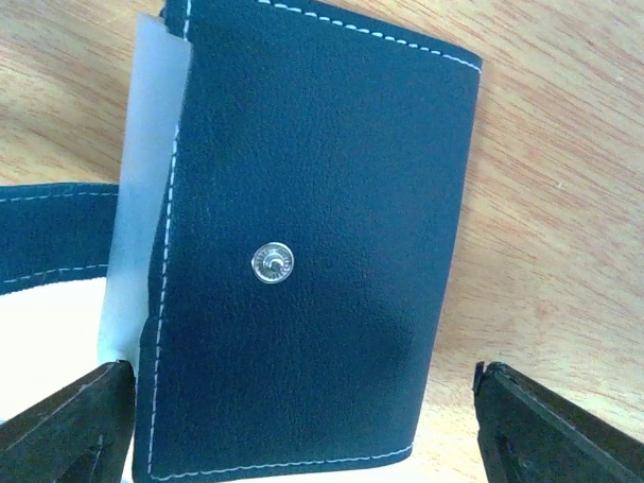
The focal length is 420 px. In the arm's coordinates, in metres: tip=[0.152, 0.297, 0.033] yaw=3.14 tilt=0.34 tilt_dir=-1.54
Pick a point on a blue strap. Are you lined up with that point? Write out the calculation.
Blue strap: pixel (39, 235)
Spot straight below the gripper: (304, 385)
Gap right in the image ≈ -0.056 m
Gap up in the image ≈ 0.035 m
Image right, in the arm's axes = (cos(yaw), sin(yaw)) = (cos(3.14), sin(3.14)) = (-1.000, 0.002)
Image up, in the arm's axes = (-sin(yaw), cos(yaw)) = (-0.002, -1.000)
Move = gap right × image right + gap up × image up = -0.056 × (-1.000, 0.002) + 0.035 × (-0.002, -1.000) = (0.056, -0.035) m
Target = tip + move = (0.152, 0.297) + (0.056, -0.035) = (0.208, 0.262) m
Length of the move = √(0.056² + (-0.035)²) = 0.066 m
Lined up (within 0.02 m)? 0.066 ≥ 0.02, so no
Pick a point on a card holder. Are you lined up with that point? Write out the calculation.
Card holder: pixel (319, 150)
Spot straight below the gripper: (304, 385)
Gap right in the image ≈ 0.004 m
Gap up in the image ≈ 0.053 m
Image right, in the arm's axes = (cos(yaw), sin(yaw)) = (cos(3.14), sin(3.14)) = (-1.000, 0.002)
Image up, in the arm's axes = (-sin(yaw), cos(yaw)) = (-0.002, -1.000)
Move = gap right × image right + gap up × image up = 0.004 × (-1.000, 0.002) + 0.053 × (-0.002, -1.000) = (-0.004, -0.053) m
Target = tip + move = (0.152, 0.297) + (-0.004, -0.053) = (0.148, 0.244) m
Length of the move = √((-0.004)² + (-0.053)²) = 0.053 m
Lined up (within 0.02 m)? 0.053 ≥ 0.02, so no
